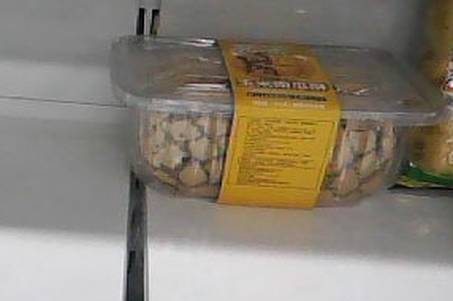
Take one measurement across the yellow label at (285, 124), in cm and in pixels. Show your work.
Real size ≈ 7.1 cm
Edges: (234, 124), (338, 125)
Apparent size = √((338 − 234)² + (125 − 124)²) = 104 px
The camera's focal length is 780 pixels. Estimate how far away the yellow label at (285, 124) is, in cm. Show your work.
Distance from the camera = focal length × real size / apparent size = 780 × 7.1 / 104 = 53.2 cm
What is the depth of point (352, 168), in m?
0.566
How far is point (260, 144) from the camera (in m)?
0.545
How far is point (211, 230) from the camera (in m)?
0.553
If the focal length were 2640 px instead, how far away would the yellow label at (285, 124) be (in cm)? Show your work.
Distance from the camera = focal length × real size / apparent size = 2640 × 7.1 / 104 = 180.2 cm
